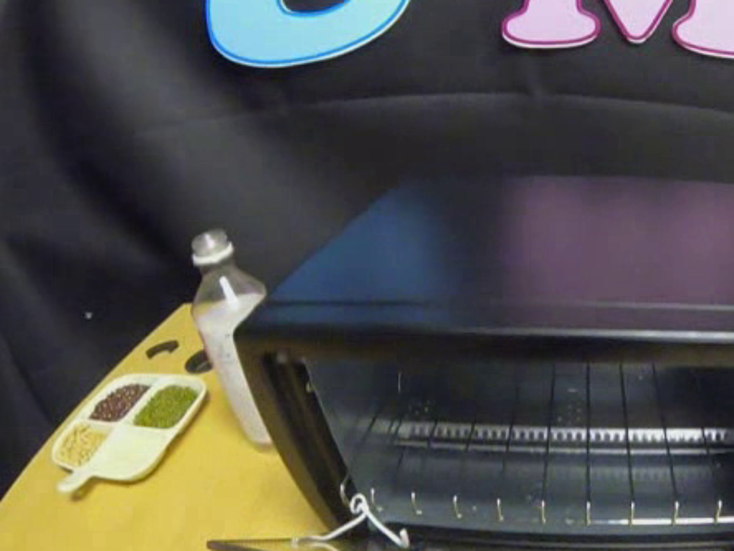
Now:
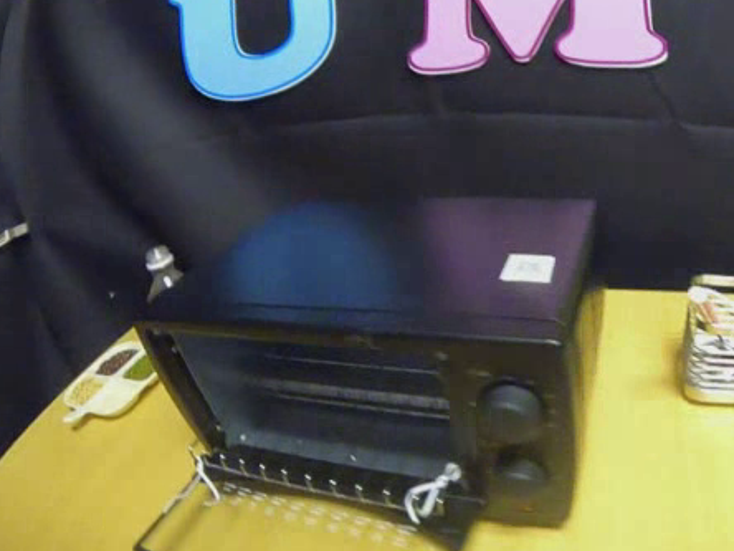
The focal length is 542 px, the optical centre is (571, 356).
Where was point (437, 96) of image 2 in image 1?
[531, 75]
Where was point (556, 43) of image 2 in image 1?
[674, 26]
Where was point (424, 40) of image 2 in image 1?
[524, 8]
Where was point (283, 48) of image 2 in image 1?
[342, 6]
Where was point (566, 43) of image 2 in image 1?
[684, 28]
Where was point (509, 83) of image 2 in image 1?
[616, 66]
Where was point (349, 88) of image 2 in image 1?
[421, 60]
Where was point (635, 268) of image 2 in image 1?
hidden
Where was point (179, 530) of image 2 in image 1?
out of view
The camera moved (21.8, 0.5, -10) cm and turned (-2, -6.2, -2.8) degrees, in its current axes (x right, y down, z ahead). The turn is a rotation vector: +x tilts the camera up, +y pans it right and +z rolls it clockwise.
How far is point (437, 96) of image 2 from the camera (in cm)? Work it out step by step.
Same point in image 1: (531, 75)
Lens distortion: too large to triangulate
Depth ~ 64.8 cm
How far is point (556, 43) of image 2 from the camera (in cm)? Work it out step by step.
Same point in image 1: (674, 26)
Lens distortion: too large to triangulate
Depth ~ 59.9 cm
